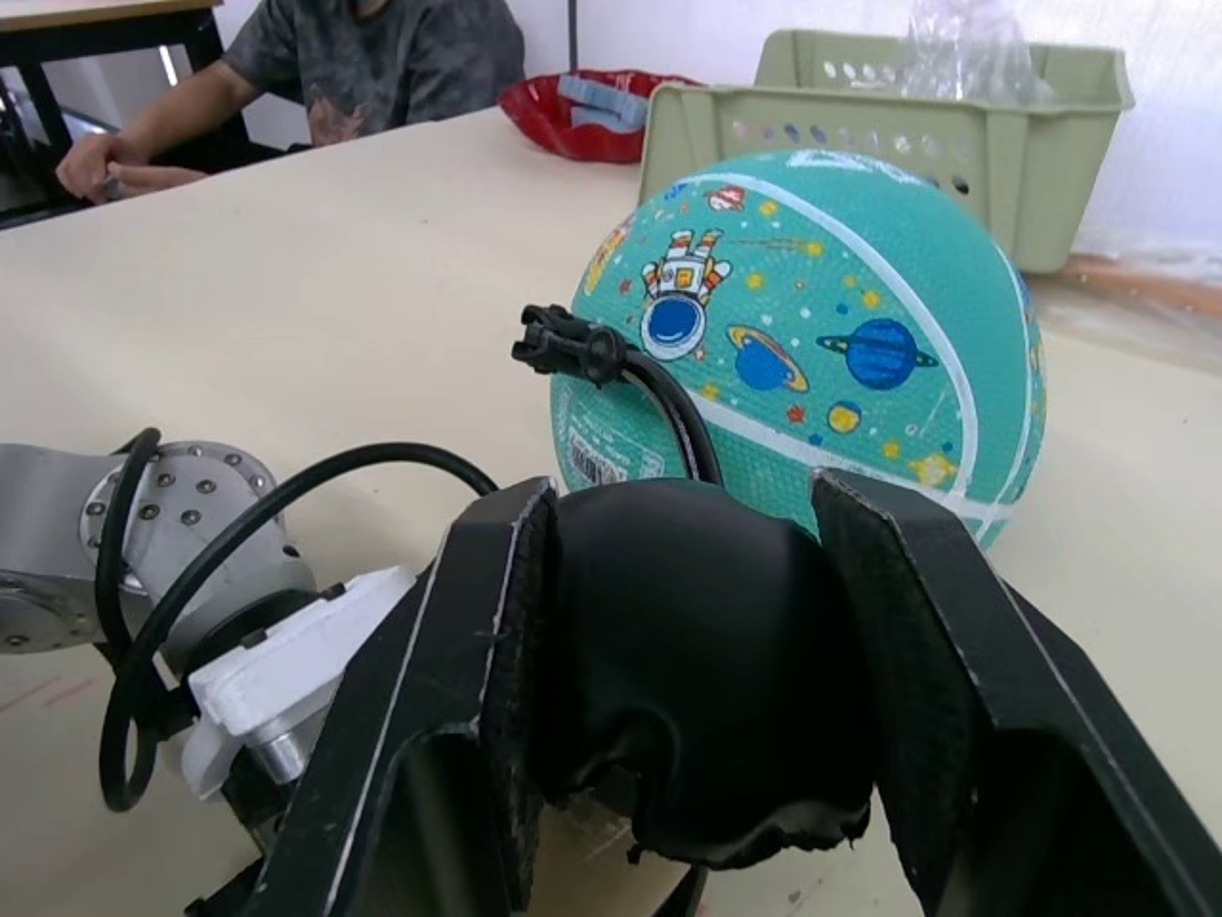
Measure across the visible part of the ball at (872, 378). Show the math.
True size ≈ 15.2 cm
Opposite edges: (693, 174), (1001, 524)
Size in pixels = √((1001 - 693)² + (524 - 174)²) = 466 px
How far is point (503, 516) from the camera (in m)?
0.079
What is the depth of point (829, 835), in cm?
7.4
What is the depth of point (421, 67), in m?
1.077
